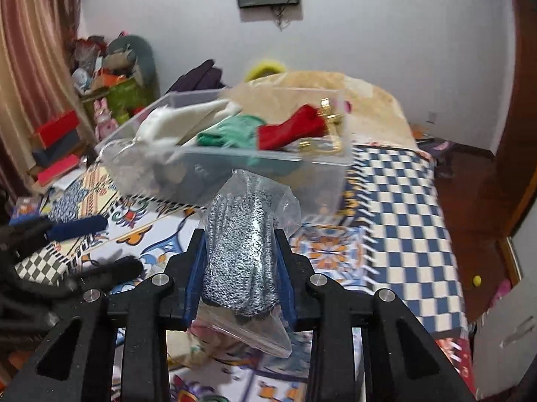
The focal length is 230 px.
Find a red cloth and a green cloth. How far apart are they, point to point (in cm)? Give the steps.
Red cloth: at (304, 123), depth: about 17.8 cm
Green cloth: at (235, 131), depth: about 20.2 cm
Difference in the image plane: about 5.5 cm
Depth difference = 20.2 - 17.8 = 2.4 cm
Total distance = sqrt(difference in the image plane^2 + depth difference^2) = sqrt(5.5^2 + 2.4^2) = 6.0 cm
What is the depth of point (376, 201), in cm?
20.2
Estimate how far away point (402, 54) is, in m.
1.065
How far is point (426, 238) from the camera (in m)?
0.154
